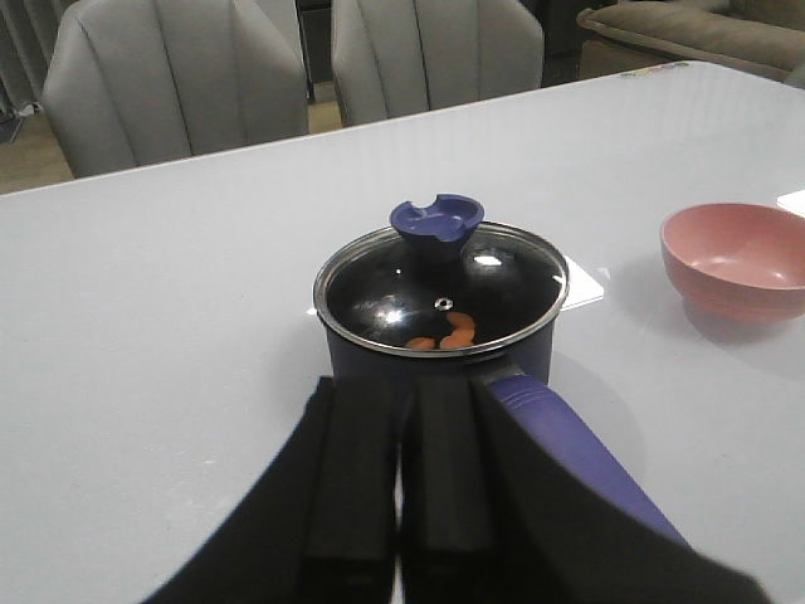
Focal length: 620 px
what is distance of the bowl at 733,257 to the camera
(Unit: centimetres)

Around 54.1 centimetres.

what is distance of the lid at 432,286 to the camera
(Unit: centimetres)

Around 39.5 centimetres.

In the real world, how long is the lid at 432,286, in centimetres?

close to 16.8 centimetres

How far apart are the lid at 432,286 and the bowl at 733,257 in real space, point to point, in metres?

I'd say 0.305 metres.

